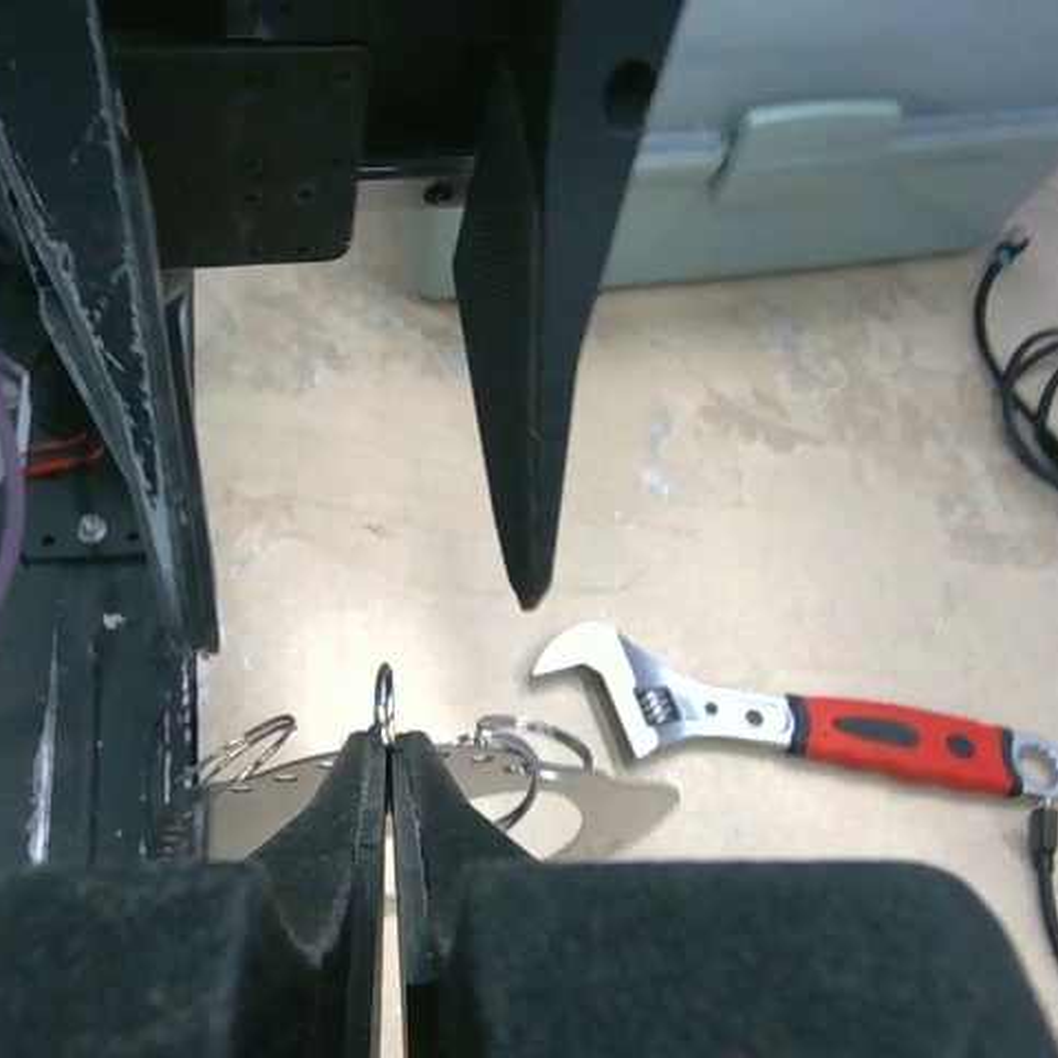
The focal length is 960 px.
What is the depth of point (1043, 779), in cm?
45.1
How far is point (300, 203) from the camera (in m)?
0.176
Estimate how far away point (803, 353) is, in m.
0.585
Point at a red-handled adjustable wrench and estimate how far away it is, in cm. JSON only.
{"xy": [909, 743], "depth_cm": 43.9}
